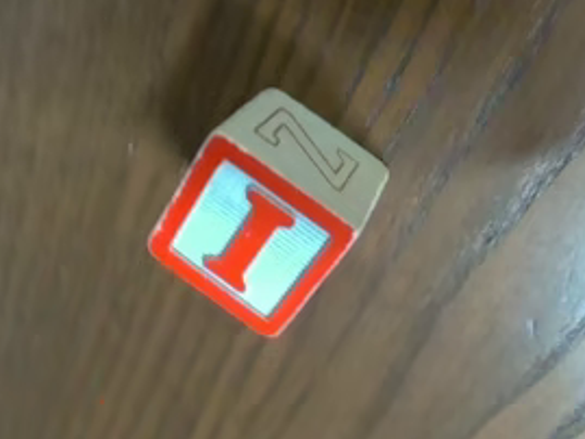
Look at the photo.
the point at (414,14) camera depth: 12.9 cm.
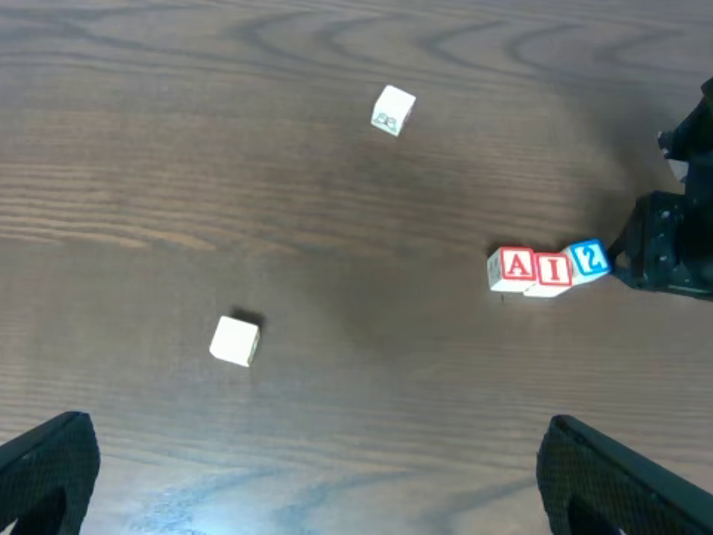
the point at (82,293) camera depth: 39.8 cm.
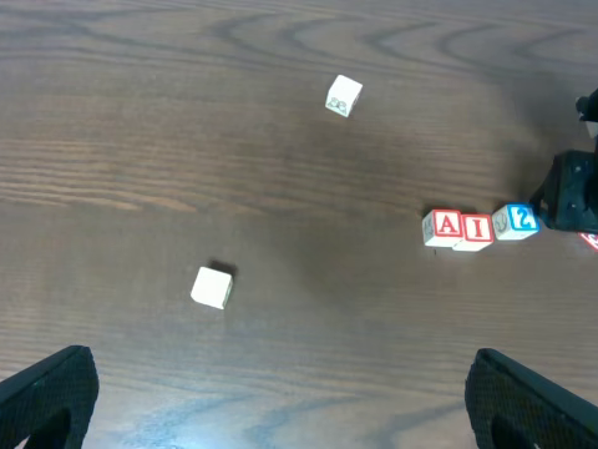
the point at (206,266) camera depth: 41.3 cm.
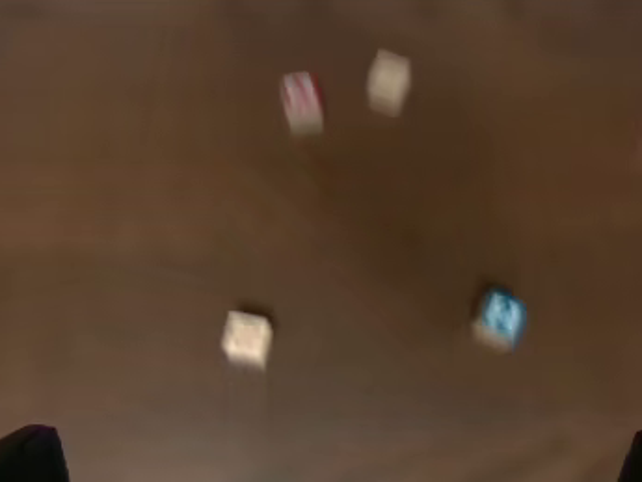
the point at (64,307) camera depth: 50.4 cm.
